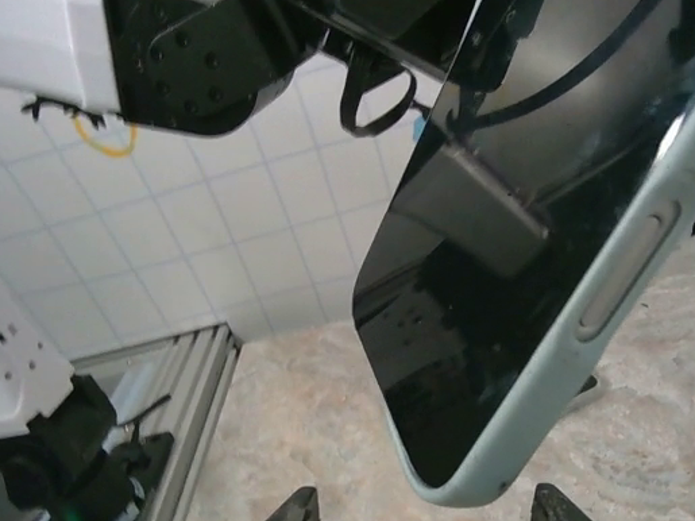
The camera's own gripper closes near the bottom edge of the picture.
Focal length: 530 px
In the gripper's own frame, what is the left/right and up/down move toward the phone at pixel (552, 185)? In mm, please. Right: 19 millimeters; up: 56 millimeters.
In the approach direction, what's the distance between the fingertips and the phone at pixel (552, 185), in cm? 1.3 centimeters.
